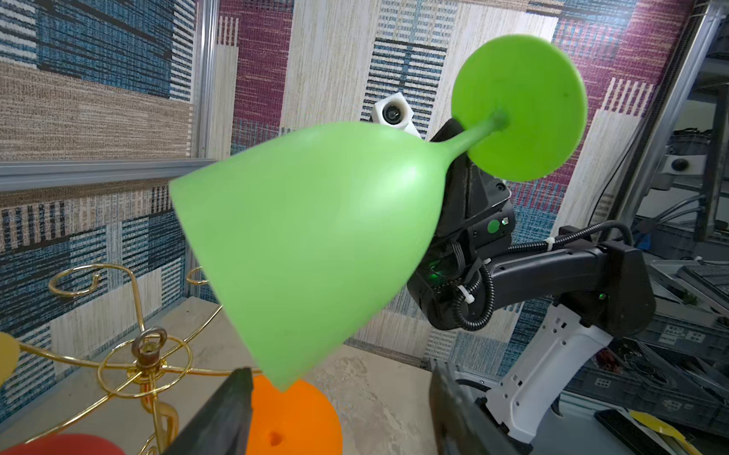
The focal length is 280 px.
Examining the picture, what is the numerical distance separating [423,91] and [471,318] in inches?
19.79

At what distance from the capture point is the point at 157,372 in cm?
19.5

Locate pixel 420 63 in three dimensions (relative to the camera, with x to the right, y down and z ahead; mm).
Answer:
(121, -345, 643)

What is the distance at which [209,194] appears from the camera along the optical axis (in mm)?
87

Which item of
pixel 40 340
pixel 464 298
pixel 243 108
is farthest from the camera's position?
pixel 243 108

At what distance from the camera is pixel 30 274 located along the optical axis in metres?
0.417

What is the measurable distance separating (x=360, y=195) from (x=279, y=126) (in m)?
0.683

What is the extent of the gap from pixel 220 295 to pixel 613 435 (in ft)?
3.228

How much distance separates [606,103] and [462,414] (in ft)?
2.624

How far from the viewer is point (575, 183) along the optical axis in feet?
2.259

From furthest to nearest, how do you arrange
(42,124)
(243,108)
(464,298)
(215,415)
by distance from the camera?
(243,108) → (42,124) → (464,298) → (215,415)

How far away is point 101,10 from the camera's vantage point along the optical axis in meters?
0.423

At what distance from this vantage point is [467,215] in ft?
0.804

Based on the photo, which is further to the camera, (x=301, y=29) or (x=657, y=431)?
(x=657, y=431)

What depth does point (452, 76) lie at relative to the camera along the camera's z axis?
0.645m

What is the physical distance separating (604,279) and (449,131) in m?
0.334

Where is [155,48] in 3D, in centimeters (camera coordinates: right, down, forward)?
(-43.3, -34.7, 54.2)

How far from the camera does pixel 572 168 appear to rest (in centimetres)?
68.1

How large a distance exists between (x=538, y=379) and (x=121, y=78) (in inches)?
33.39

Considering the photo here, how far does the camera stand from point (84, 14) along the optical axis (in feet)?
1.314

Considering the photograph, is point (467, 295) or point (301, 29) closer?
point (467, 295)

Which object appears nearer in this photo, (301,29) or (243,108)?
(301,29)

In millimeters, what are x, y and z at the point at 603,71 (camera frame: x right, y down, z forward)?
(490, -303, 632)
